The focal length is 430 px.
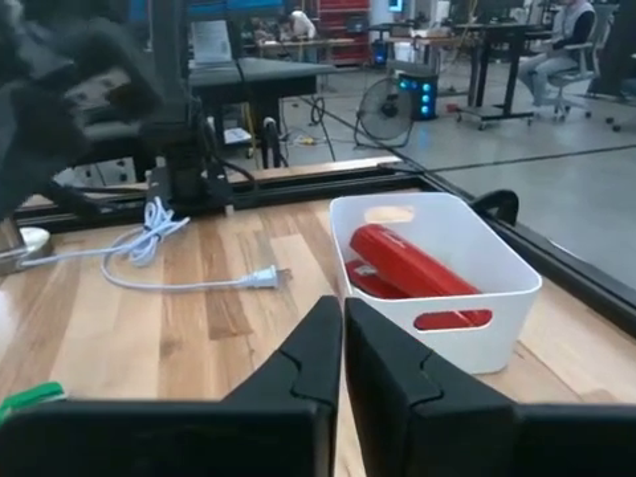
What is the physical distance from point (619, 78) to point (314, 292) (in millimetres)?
5699

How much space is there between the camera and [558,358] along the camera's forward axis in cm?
36.2

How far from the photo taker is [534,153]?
13.184 feet

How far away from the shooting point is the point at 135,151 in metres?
0.890

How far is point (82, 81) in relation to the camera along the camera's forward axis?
26.2 cm

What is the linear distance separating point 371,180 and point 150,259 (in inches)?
14.76

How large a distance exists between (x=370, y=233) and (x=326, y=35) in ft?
15.276

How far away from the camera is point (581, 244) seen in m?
2.495

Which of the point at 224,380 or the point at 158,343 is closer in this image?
the point at 224,380

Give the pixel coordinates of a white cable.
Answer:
(149, 240)

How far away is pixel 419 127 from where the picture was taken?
196.11 inches

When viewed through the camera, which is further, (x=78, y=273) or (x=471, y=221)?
(x=78, y=273)

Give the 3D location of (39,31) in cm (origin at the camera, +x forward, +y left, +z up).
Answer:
(28.6, 18.9, 14.0)

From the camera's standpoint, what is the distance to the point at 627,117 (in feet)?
16.054

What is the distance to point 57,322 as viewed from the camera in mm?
408

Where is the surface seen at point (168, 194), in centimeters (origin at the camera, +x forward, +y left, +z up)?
(62.3, 21.7, 6.4)

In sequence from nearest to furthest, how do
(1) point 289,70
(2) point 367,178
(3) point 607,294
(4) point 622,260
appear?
(3) point 607,294
(2) point 367,178
(1) point 289,70
(4) point 622,260

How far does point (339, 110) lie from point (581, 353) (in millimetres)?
4643
